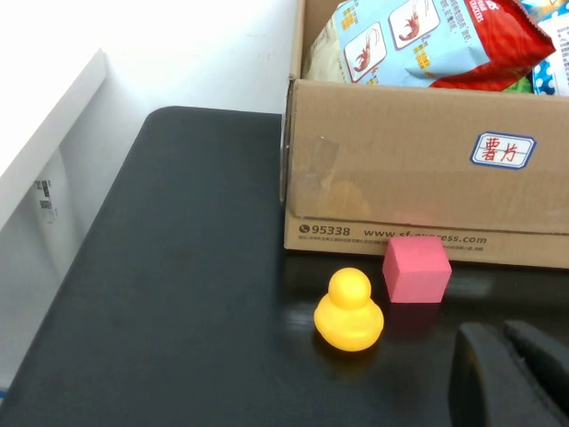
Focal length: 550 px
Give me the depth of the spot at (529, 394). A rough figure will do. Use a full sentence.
Relative to the camera, the spot at (529, 394) sits at a depth of 8cm.
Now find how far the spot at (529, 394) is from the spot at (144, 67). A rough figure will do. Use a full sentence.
The vector from the spot at (144, 67) to the spot at (529, 394) has a length of 63cm.
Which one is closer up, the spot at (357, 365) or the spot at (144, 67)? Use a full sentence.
The spot at (357, 365) and the spot at (144, 67) differ in depth, and the closer of them is the spot at (357, 365).
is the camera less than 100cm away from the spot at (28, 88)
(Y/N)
Y.
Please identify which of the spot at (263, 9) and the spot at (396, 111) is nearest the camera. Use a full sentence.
Between the spot at (263, 9) and the spot at (396, 111), the lens is nearest to the spot at (396, 111).
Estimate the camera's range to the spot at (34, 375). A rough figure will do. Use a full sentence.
The depth of the spot at (34, 375) is 35cm.
